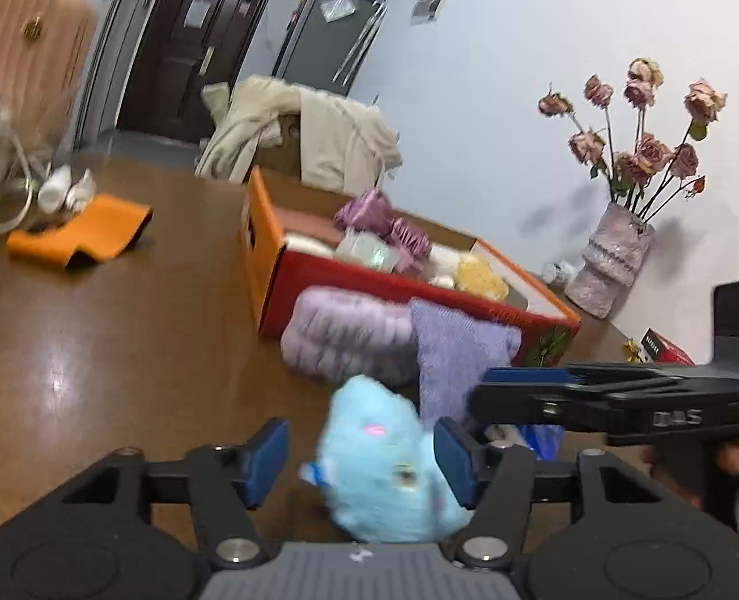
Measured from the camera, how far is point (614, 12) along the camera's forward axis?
902 mm

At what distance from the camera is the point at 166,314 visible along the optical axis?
27.4 cm

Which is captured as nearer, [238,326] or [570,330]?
[238,326]

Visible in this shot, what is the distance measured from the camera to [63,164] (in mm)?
453

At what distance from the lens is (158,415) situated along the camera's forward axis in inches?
7.68

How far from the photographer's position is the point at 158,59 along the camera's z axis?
3.58 meters

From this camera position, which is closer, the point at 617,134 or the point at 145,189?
the point at 145,189

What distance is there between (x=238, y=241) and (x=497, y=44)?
59.89 inches

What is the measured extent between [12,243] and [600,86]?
1.00 metres

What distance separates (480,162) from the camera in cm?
143.0

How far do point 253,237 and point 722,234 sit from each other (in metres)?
0.88

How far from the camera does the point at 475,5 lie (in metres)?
1.58

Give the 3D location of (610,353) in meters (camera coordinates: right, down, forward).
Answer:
(0.414, 0.088, 0.641)

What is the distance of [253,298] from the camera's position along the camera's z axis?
1.065ft

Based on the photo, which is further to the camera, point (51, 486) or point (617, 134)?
point (617, 134)

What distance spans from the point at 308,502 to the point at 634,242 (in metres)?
0.85

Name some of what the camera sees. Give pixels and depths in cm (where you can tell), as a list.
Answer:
- light blue plush [370, 471]: 14.7 cm
- orange band [81, 228]

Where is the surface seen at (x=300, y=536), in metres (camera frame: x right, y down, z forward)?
(-0.031, 0.106, 0.167)
